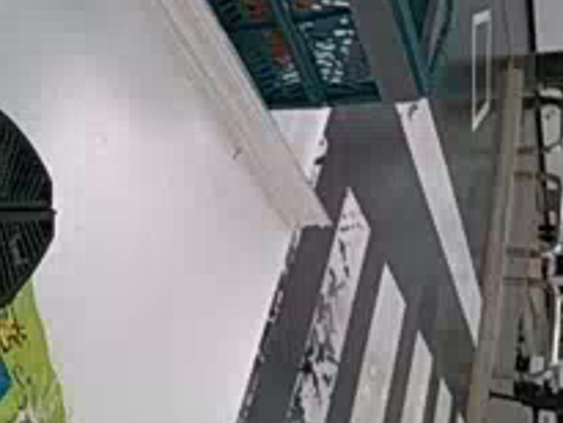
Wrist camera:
Operator: If I'm looking through this camera, how far away is the green bag at (x=37, y=396)? Report lengths in meters. Roughly is fine.
Robot: 0.3
Operator: If I'm looking through this camera, how far away is the spot at (x=446, y=388)? Report lengths in meters. Roughly is fine.
Robot: 4.9
Operator: If I'm looking through this camera, how far away is the spot at (x=289, y=336)? Report lengths in meters. Roughly is fine.
Robot: 2.4
Operator: If I'm looking through this camera, how far away is the spot at (x=229, y=298)? Report lengths in meters. Roughly is fine.
Robot: 0.5
Operator: If I'm looking through this camera, how far away is the spot at (x=418, y=188)? Report lengths in meters. Roughly is fine.
Robot: 4.1
Operator: If I'm looking through this camera, how far away is the spot at (x=451, y=245)? Report lengths in meters. Roughly is fine.
Robot: 5.1
Operator: Compute the depth of the spot at (x=446, y=152) in camera coordinates. Report lengths in meters. Roughly is fine.
Robot: 4.8
Operator: Say the depth of the spot at (x=344, y=314). Report lengths in meters. Roughly is fine.
Robot: 2.9
